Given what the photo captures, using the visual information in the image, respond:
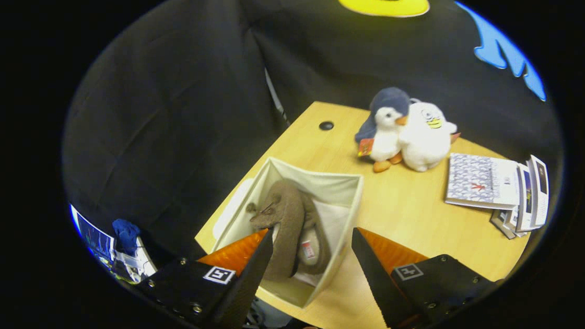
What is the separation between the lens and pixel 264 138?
3.124ft

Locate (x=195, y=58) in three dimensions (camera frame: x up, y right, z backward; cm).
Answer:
(44.5, -38.4, -41.4)

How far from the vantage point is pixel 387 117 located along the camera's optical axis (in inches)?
11.19

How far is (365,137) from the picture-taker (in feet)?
1.172

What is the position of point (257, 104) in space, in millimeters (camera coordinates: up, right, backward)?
(352, -188, -802)

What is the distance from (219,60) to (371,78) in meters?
0.593

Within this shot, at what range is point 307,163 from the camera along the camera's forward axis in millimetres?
500

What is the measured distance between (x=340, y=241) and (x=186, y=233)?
0.834 metres

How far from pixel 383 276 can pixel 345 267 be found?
0.265 m

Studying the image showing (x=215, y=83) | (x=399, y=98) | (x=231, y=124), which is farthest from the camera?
(x=231, y=124)

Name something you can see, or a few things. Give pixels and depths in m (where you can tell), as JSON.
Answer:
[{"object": "brown shoe", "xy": [285, 222]}, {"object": "wooden table", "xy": [416, 222], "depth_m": 0.282}, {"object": "open box", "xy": [349, 206]}, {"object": "penguin toy", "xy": [387, 127], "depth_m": 0.306}, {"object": "white plush toy", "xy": [426, 136], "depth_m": 0.276}]

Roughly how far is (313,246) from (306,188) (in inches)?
5.56

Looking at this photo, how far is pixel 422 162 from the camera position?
315mm

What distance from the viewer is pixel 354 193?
0.281 metres

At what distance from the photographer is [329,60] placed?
49.7cm

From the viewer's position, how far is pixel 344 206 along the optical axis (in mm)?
350

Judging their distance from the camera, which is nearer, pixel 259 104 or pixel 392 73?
pixel 392 73

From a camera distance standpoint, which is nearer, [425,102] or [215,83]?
[425,102]
